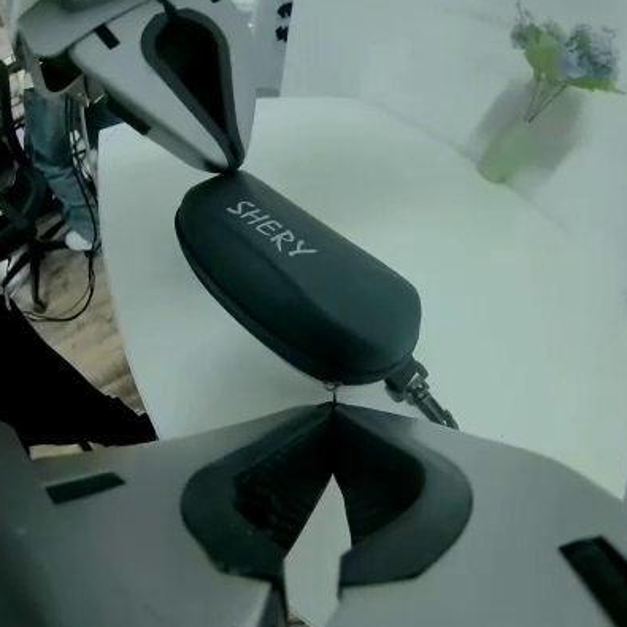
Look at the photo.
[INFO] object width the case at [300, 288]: 72mm
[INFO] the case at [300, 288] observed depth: 117mm
